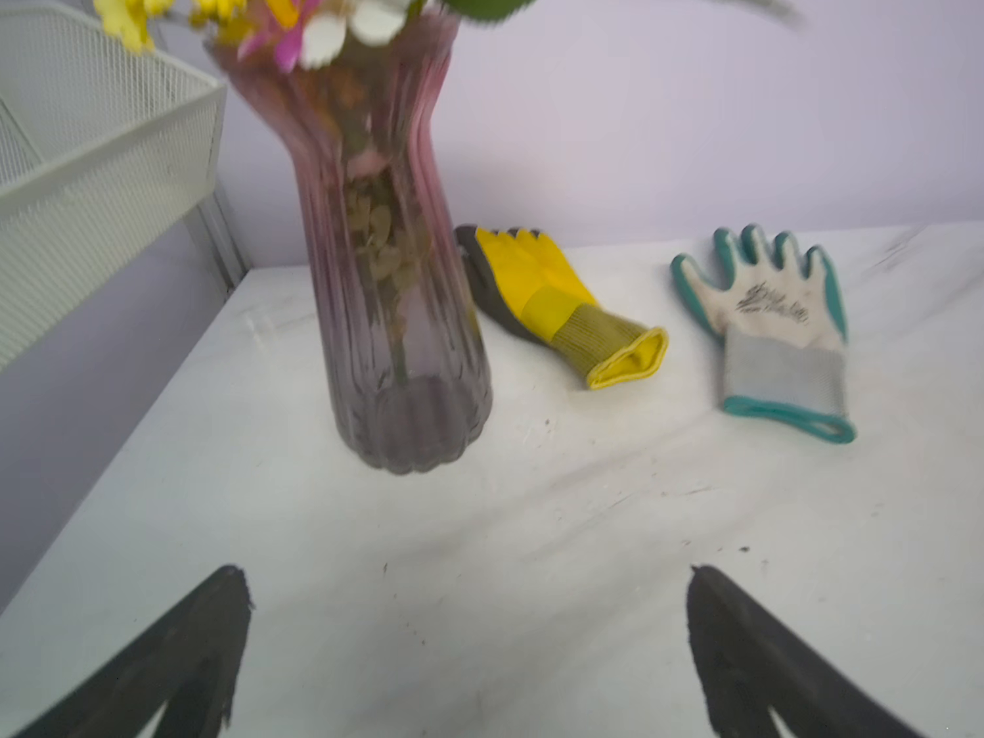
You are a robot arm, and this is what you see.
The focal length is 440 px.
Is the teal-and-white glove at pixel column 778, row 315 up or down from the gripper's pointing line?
The gripper should go down.

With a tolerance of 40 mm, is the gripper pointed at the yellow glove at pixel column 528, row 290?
no

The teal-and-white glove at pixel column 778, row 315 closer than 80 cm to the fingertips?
yes

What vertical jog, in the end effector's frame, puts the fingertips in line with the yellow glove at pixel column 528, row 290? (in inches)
Shift 1.5 in down.

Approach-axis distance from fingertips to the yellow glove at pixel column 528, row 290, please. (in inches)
Still 10.6 in.

